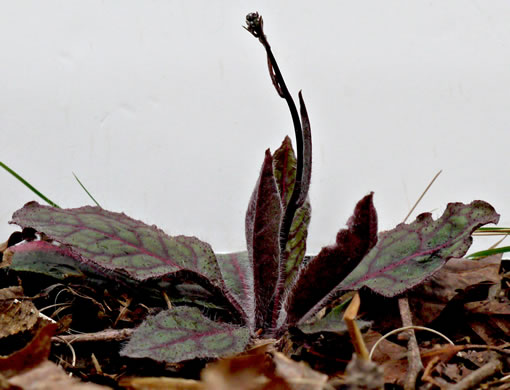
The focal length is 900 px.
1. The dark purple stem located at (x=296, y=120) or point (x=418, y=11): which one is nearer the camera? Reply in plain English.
Of the dark purple stem located at (x=296, y=120) and point (x=418, y=11), the one in front from the camera's view is the dark purple stem located at (x=296, y=120).
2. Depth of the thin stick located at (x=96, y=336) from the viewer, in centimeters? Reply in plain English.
The thin stick located at (x=96, y=336) sits 29.8 centimeters from the camera.
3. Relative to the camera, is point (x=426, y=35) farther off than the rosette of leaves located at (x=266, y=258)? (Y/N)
Y
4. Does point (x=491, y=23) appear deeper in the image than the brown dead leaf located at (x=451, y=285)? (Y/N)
Y
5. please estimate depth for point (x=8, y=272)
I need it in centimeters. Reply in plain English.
From the lens, point (x=8, y=272) is about 33.2 centimeters away.
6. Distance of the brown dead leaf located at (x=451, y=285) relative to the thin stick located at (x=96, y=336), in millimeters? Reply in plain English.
The vector from the thin stick located at (x=96, y=336) to the brown dead leaf located at (x=451, y=285) has a length of 127 millimeters.
